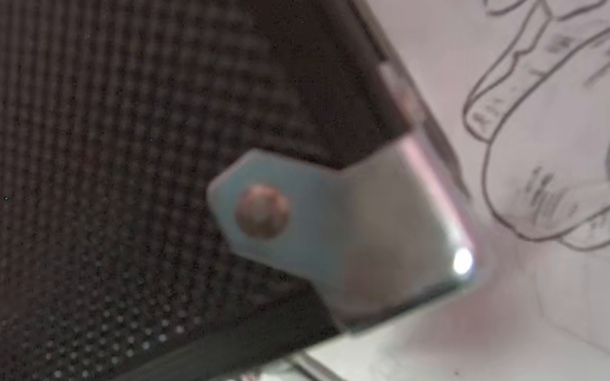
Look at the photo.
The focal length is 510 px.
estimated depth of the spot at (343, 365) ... 12.9 centimetres
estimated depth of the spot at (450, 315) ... 12.3 centimetres
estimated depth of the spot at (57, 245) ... 6.4 centimetres
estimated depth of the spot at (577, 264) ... 11.8 centimetres
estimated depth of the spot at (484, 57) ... 11.3 centimetres
